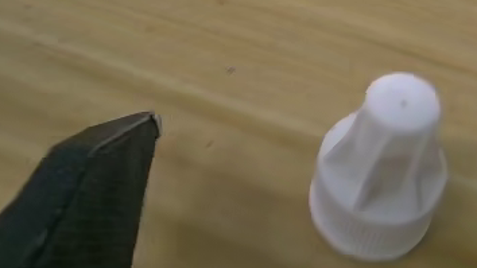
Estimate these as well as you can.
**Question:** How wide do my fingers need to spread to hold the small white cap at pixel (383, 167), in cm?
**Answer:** I'd say 2.4 cm.

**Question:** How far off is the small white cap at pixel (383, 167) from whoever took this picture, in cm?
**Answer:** Roughly 8.9 cm.

